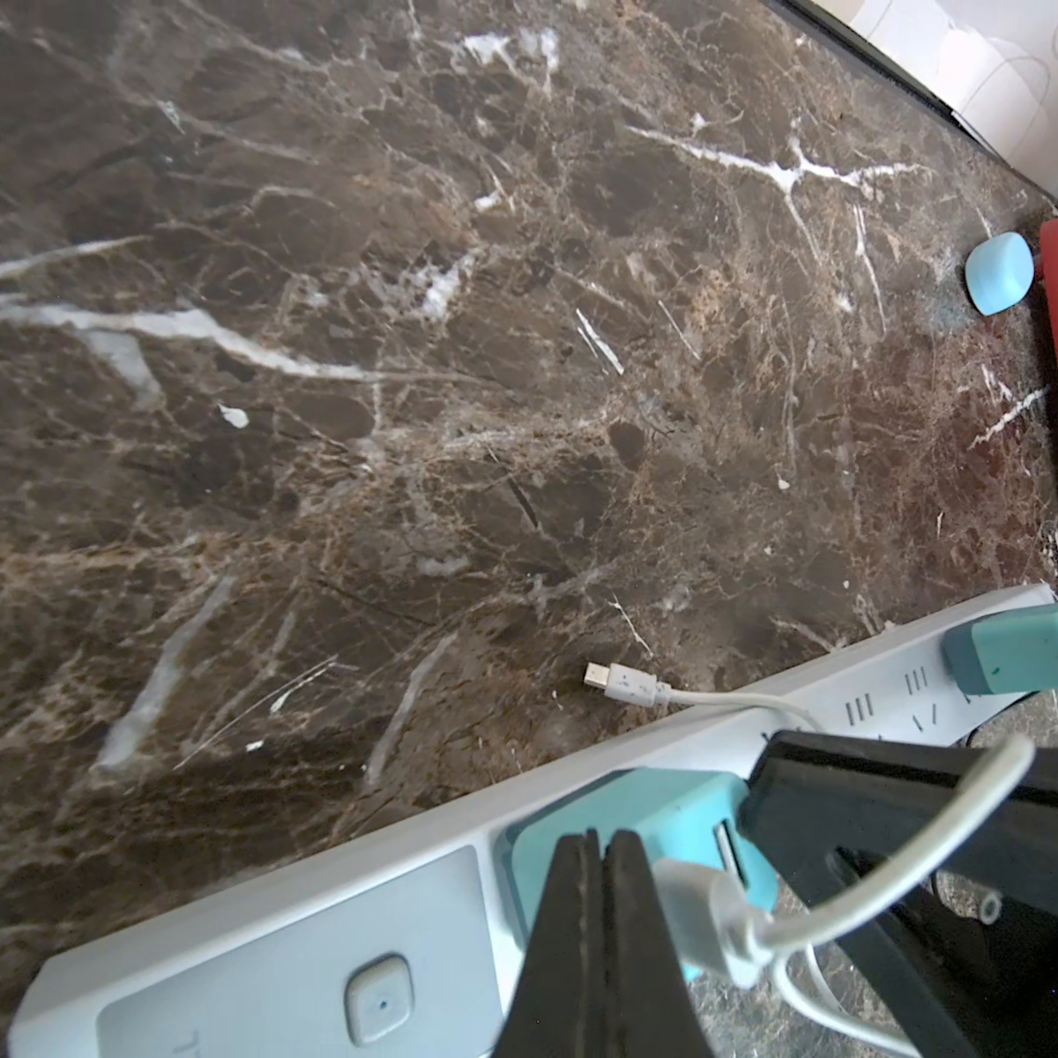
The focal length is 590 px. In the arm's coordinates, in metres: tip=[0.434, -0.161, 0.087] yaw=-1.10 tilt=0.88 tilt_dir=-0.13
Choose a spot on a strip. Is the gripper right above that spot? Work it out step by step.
Strip: pixel (304, 942)
Where the gripper would land: (451, 797)
Offset right in the image ≈ -0.034 m
Offset up in the image ≈ -0.018 m
Image right, in the arm's axes = (cos(yaw), sin(yaw)) = (cos(-1.10), sin(-1.10)) = (0.454, -0.891)
Image up, in the arm's axes = (-sin(yaw), cos(yaw)) = (0.891, 0.454)
Move = offset right × image right + offset up × image up = -0.034 × (0.454, -0.891) + (-0.018) × (0.891, 0.454) = (-0.031, 0.022) m
New position = tip + move = (0.434, -0.161) + (-0.031, 0.022) = (0.403, -0.139) m
Distance to move = √((-0.031)² + 0.022²) = 0.038 m
Lined up (within 0.02 m)? 0.038 ≥ 0.02, so no
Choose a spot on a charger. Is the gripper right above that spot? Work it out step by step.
Charger: pixel (672, 802)
Where the gripper would land: (451, 797)
Offset right in the image ≈ 0.025 m
Offset up in the image ≈ 0.004 m
Image right, in the arm's axes = (cos(yaw), sin(yaw)) = (cos(-1.10), sin(-1.10)) = (0.454, -0.891)
Image up, in the arm's axes = (-sin(yaw), cos(yaw)) = (0.891, 0.454)
Move = offset right × image right + offset up × image up = 0.025 × (0.454, -0.891) + 0.004 × (0.891, 0.454) = (0.015, -0.020) m
New position = tip + move = (0.434, -0.161) + (0.015, -0.020) = (0.449, -0.181) m
Distance to move = √(0.015² + (-0.020)²) = 0.025 m
Lined up (within 0.02 m)? 0.025 ≥ 0.02, so no
